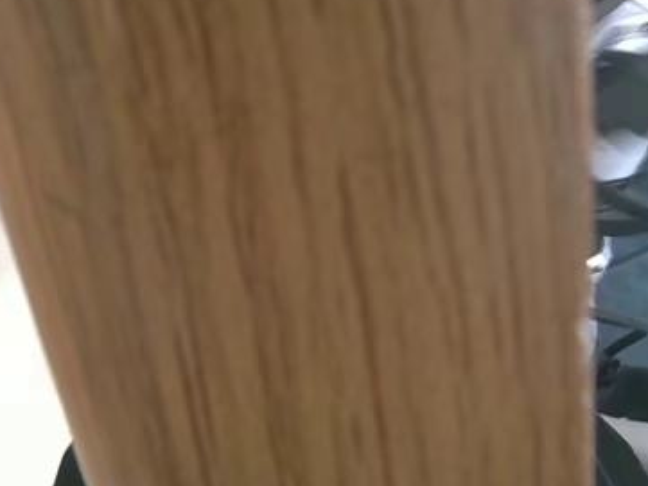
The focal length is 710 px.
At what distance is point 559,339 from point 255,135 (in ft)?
0.093

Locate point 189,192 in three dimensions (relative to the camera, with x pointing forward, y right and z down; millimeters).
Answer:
(50, -10, -4)

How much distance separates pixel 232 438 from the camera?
56 mm

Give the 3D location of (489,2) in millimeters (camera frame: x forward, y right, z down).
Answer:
(48, 11, -16)

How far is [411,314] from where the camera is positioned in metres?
0.055

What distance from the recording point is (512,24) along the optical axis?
0.049 meters

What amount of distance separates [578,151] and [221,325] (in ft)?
0.096

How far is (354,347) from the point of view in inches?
2.15

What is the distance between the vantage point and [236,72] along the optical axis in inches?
1.89

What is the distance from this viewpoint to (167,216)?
0.051 metres

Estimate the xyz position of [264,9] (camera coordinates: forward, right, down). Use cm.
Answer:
(4.7, -0.4, -1.6)

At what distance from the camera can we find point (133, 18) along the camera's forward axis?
0.152 ft

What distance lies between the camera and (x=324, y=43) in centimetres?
4.8

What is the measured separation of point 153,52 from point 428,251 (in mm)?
24

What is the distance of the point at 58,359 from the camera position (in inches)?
2.18

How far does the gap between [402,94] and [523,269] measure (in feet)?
0.054
